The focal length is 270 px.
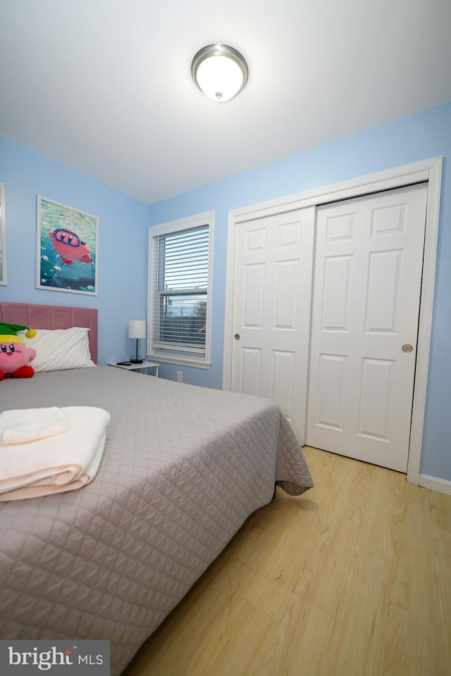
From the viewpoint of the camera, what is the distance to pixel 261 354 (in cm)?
263

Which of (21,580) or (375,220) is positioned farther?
(375,220)

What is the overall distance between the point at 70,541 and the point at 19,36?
2384 millimetres

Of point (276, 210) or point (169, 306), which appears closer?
point (276, 210)

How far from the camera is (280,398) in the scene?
8.26 feet

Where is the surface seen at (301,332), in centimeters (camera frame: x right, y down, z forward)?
(68, -5, 237)

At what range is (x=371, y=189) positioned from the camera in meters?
2.01

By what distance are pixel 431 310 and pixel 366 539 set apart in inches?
57.4

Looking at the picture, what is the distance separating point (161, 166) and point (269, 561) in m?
3.16

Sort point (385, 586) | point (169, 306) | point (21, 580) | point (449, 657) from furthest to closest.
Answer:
point (169, 306) → point (385, 586) → point (449, 657) → point (21, 580)

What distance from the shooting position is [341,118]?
1.92 m

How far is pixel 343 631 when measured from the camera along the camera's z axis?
948mm

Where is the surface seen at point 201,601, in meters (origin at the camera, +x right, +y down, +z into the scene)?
(-0.09, 1.03, 1.04)

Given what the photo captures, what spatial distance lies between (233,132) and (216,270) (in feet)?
3.91

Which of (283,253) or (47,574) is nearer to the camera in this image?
(47,574)

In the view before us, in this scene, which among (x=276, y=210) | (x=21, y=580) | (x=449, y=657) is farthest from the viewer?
(x=276, y=210)

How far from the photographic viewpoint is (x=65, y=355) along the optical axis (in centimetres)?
231

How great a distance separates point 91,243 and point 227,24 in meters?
2.17

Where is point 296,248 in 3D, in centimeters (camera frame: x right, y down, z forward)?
(64, -81, 238)

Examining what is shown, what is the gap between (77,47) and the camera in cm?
148

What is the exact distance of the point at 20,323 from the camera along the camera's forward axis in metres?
2.35

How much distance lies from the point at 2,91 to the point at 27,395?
205 cm

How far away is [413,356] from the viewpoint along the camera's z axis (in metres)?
1.92
